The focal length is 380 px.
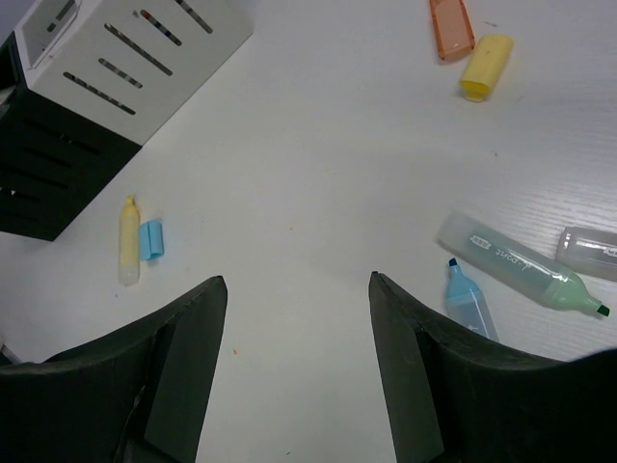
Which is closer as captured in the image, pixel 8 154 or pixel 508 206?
pixel 508 206

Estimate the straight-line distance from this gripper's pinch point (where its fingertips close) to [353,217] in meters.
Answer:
0.164

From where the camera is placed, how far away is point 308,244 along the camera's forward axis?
12.55 inches

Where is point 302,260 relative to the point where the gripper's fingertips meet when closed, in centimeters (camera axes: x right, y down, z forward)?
(-0.2, 0.3, 16.8)

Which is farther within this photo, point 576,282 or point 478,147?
point 478,147

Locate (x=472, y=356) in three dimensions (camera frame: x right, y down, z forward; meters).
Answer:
(0.031, 0.023, 0.072)

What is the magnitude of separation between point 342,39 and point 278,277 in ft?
0.749

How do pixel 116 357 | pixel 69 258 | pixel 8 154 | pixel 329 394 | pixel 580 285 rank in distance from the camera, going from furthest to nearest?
1. pixel 69 258
2. pixel 8 154
3. pixel 329 394
4. pixel 580 285
5. pixel 116 357

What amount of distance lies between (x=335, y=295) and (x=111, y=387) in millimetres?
239

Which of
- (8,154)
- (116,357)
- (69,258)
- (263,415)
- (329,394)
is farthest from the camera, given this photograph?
(69,258)

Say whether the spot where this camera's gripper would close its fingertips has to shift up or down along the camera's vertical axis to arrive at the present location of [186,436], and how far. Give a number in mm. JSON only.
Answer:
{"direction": "down", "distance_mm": 36}

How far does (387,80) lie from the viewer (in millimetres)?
321

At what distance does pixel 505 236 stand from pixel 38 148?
446 mm

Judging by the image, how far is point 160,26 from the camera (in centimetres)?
36.2

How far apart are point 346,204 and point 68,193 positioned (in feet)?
1.152

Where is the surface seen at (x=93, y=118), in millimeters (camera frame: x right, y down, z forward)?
(-230, -123, 400)

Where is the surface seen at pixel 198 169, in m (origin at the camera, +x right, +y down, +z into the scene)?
(-0.119, -0.069, 0.403)

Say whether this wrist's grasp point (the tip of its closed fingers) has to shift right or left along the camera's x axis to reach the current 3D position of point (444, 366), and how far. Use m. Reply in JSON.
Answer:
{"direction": "right", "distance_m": 0.029}

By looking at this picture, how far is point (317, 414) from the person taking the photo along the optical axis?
280 millimetres

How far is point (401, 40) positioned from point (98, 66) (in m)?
0.285

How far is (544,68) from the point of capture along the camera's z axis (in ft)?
0.865

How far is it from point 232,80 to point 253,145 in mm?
91

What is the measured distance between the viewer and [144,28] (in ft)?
1.169

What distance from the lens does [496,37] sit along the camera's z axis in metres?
0.268

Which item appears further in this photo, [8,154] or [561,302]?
[8,154]

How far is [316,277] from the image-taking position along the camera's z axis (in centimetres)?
30.7

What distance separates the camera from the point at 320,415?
0.913 ft
